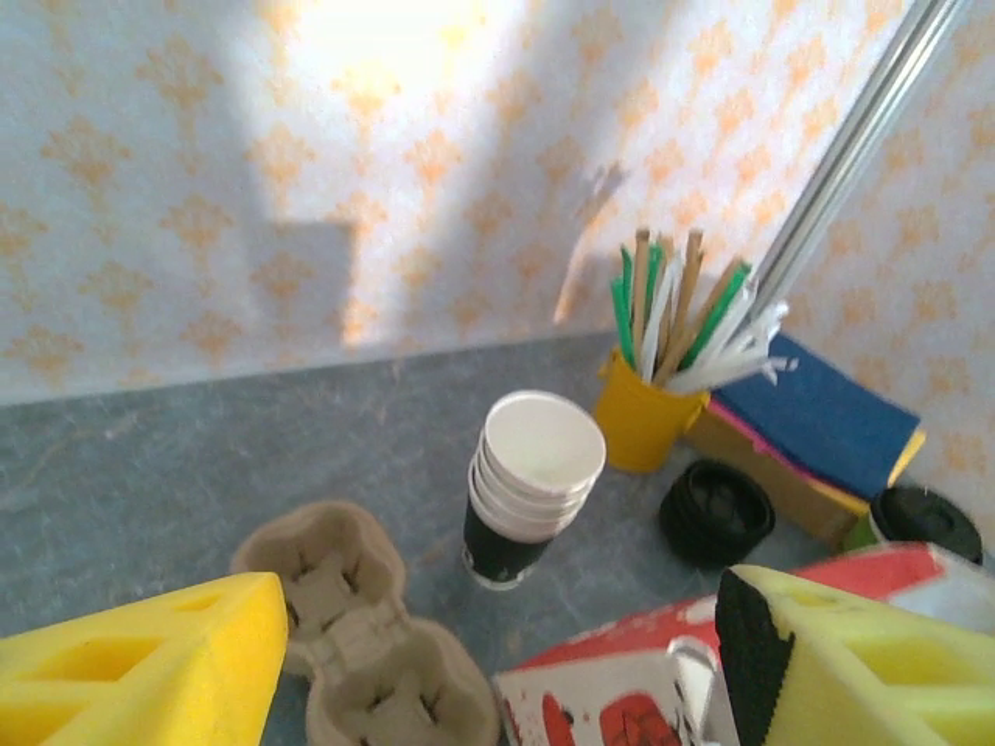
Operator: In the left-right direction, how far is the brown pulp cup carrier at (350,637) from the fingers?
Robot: Left by 9.5cm
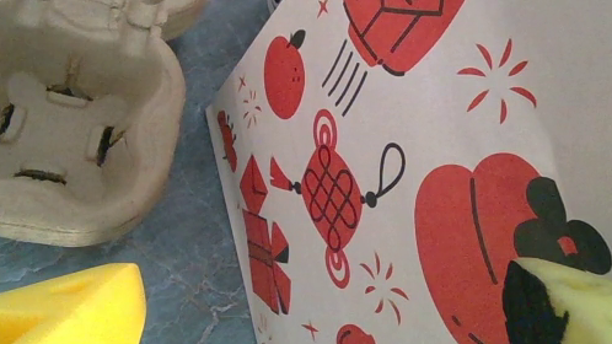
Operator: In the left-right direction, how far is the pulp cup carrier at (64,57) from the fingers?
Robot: Left by 12.4cm
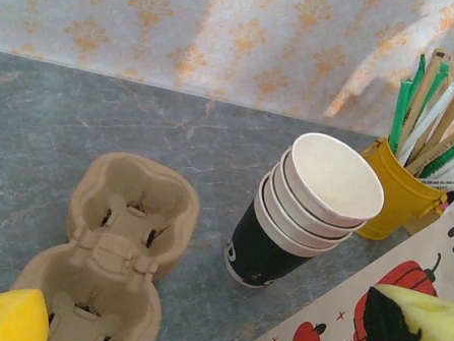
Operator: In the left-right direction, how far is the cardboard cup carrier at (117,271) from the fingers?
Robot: Left by 6.5cm
